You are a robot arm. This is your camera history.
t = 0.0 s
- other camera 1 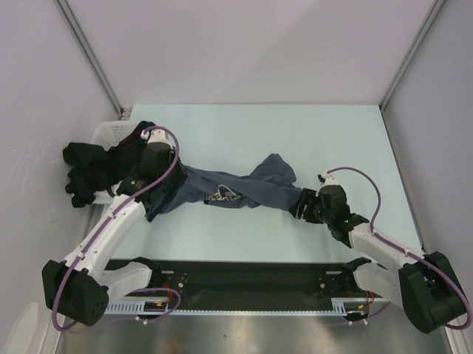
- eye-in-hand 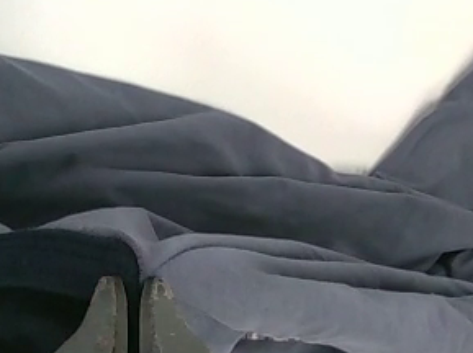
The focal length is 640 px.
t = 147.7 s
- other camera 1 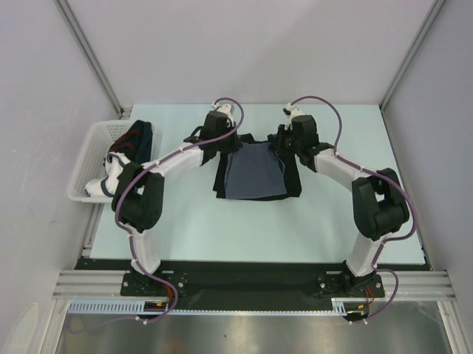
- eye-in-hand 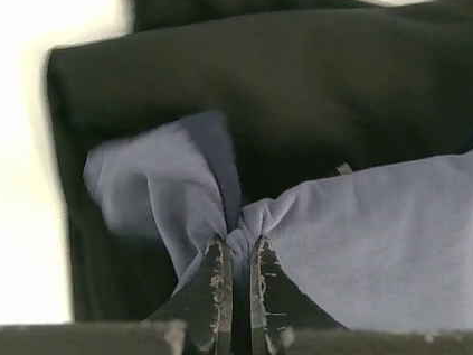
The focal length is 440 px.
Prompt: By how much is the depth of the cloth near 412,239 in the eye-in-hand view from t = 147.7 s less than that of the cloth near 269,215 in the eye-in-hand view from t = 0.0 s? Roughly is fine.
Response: 19 centimetres

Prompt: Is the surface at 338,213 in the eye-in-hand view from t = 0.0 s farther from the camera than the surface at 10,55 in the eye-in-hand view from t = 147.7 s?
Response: Yes

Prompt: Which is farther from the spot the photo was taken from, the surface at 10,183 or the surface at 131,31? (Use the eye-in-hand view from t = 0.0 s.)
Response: The surface at 131,31

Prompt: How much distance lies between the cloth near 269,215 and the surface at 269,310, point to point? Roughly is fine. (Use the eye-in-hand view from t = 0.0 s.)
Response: 8 centimetres

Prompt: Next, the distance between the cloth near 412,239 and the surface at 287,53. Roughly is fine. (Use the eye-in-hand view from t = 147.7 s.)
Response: 9 centimetres

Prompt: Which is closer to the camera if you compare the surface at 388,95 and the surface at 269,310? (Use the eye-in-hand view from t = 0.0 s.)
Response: The surface at 269,310

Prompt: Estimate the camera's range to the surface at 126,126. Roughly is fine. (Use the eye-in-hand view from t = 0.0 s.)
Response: 32 centimetres

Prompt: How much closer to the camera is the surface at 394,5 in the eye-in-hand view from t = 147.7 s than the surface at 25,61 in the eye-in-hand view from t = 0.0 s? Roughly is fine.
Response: 8 centimetres

